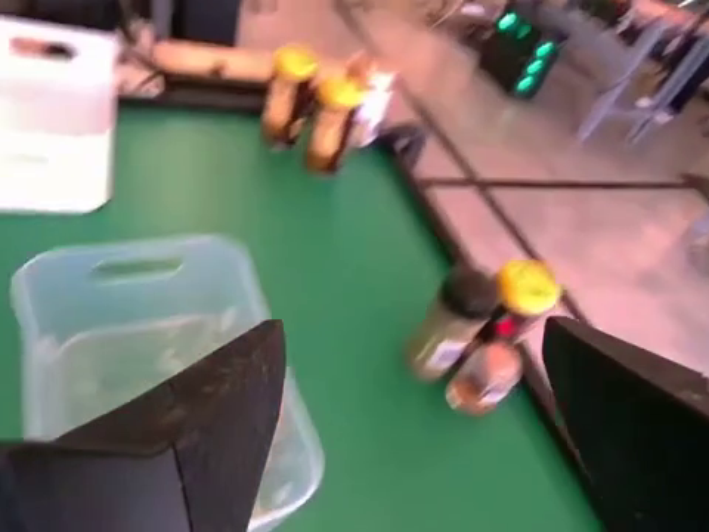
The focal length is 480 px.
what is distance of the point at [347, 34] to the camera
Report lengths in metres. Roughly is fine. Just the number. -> 3.49
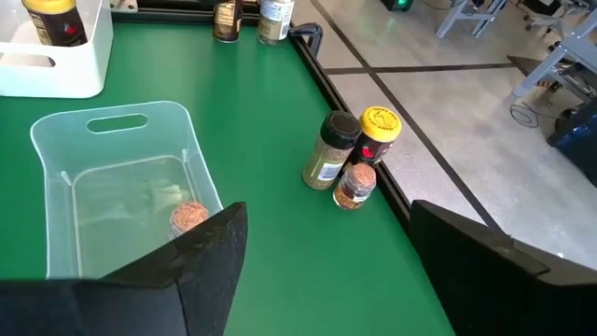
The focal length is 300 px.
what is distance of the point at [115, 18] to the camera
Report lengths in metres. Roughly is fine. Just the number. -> 0.53
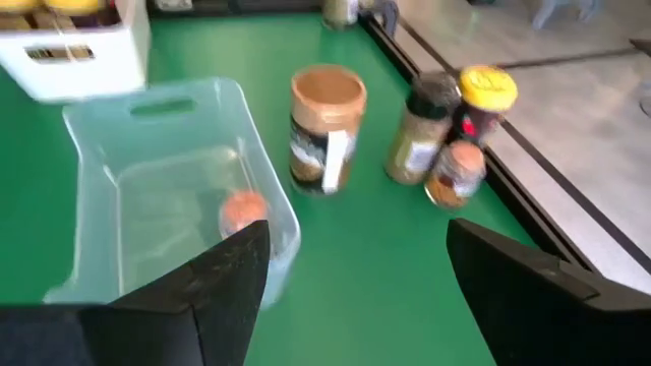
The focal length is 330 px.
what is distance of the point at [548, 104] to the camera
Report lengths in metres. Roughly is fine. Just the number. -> 2.11
